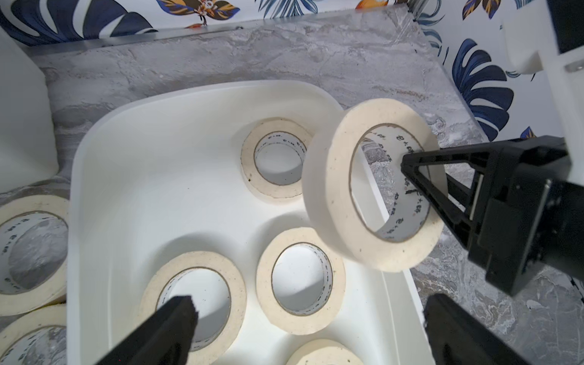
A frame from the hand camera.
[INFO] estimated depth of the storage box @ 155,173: 38 centimetres.
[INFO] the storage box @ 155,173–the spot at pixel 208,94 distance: 13 centimetres.
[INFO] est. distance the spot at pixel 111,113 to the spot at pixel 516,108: 68 centimetres.
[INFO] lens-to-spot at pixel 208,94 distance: 33 centimetres.
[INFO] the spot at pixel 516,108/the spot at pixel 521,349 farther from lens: The spot at pixel 516,108.
